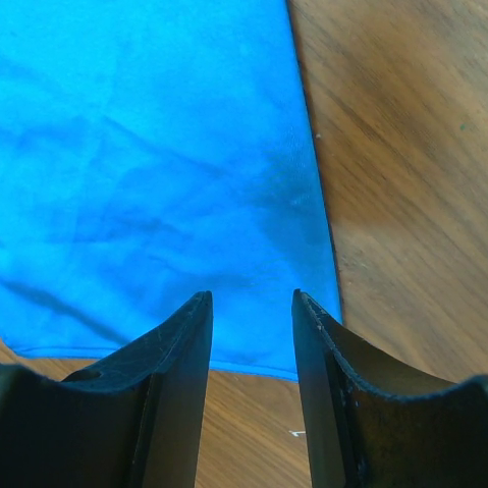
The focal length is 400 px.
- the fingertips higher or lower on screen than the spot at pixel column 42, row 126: lower
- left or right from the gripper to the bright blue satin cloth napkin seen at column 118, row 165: left
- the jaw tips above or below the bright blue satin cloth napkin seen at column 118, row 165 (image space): below
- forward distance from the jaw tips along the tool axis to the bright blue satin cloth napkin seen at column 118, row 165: 7 centimetres
